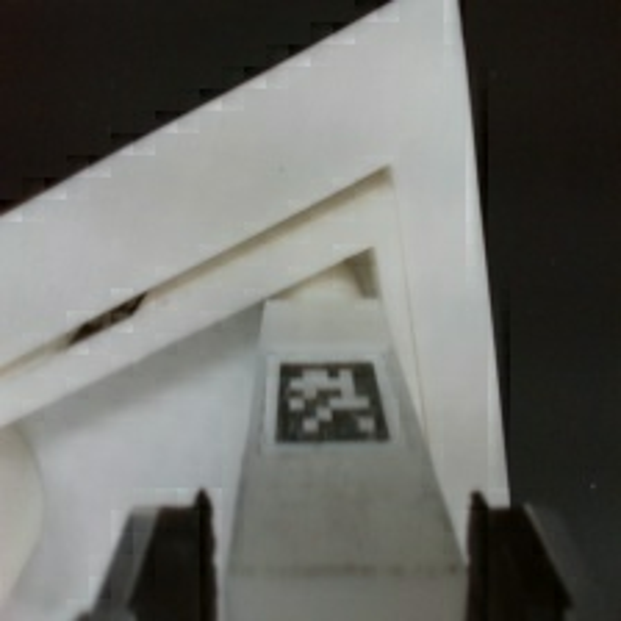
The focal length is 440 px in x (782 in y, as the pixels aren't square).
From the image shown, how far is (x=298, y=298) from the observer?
0.397ft

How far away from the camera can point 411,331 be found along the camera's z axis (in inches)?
4.57

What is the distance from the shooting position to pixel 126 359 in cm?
11.6

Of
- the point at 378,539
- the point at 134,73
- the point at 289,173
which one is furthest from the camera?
the point at 134,73

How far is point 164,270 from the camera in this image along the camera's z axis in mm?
112

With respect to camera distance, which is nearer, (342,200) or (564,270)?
(342,200)

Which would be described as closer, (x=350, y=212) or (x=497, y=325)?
(x=350, y=212)

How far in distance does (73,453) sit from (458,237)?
0.13m

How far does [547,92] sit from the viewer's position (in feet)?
0.44

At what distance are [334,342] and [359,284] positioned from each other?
0.03m

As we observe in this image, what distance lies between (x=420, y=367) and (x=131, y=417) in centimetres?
9.5

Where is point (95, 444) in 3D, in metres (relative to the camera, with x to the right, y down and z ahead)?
(-0.074, 0.026, 0.148)

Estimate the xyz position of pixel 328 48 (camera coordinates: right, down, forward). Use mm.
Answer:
(3, -34, 104)

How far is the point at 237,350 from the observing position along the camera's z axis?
0.471ft

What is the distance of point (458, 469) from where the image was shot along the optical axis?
123 millimetres

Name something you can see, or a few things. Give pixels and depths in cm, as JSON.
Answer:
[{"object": "leg", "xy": [334, 486], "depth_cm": 6.8}]

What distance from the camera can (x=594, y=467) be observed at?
155mm

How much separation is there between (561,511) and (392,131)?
0.357ft
